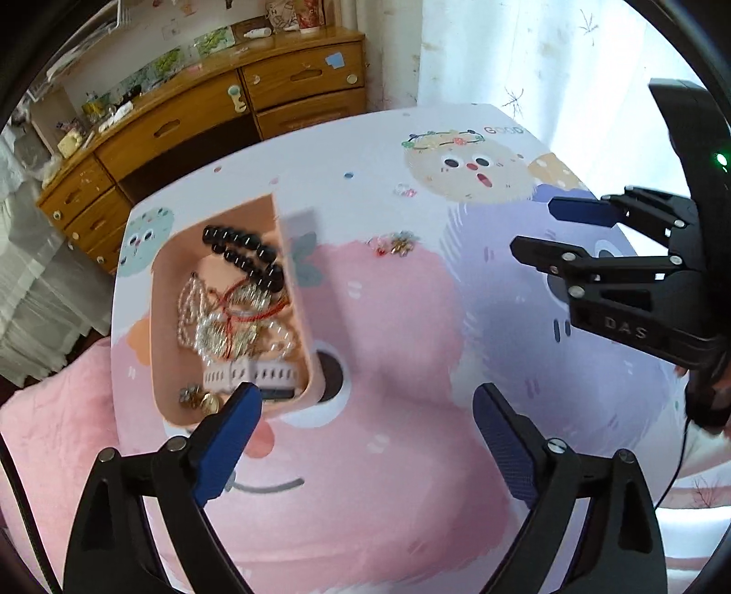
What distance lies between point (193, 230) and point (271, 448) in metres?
0.201

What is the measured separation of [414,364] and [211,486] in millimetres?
166

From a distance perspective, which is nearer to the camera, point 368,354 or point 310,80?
point 368,354

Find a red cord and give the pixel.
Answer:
(228, 320)

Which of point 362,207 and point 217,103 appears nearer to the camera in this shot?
point 362,207

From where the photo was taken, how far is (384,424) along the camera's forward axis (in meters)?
0.189

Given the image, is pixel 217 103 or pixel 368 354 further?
pixel 217 103

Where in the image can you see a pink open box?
(299, 292)

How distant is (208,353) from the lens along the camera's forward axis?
0.654ft

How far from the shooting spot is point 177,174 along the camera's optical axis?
0.670 m

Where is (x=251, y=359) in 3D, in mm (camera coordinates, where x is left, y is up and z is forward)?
(66, -29, 155)

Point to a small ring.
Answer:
[405, 189]

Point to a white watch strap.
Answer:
[249,376]

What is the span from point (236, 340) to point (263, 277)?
0.177 feet

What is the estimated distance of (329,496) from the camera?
0.553 feet

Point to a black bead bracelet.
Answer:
[241, 251]

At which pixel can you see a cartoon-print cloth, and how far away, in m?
(411, 457), 0.178 m

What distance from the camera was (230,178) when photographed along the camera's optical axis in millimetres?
310

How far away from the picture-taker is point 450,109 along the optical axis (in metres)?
0.364

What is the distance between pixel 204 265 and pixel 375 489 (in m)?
0.254

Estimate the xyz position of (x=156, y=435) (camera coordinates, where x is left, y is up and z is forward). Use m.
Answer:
(0.190, -0.115, 0.186)

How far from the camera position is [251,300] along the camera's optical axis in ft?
0.712

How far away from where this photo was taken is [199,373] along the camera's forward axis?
0.674ft
